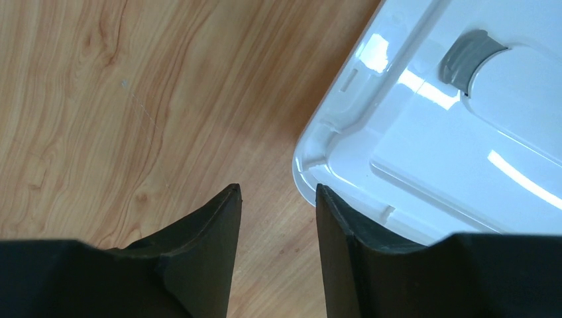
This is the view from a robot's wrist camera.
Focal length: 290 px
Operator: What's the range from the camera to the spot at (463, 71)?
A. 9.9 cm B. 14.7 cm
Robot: B
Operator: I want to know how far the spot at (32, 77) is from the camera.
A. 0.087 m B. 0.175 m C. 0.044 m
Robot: B
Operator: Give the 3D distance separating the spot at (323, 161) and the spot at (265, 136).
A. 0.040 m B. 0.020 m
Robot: A
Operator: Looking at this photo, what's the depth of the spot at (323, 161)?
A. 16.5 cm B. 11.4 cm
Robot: A
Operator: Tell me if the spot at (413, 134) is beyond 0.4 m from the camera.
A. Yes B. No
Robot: B
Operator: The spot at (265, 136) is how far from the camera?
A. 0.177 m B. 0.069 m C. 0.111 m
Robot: A
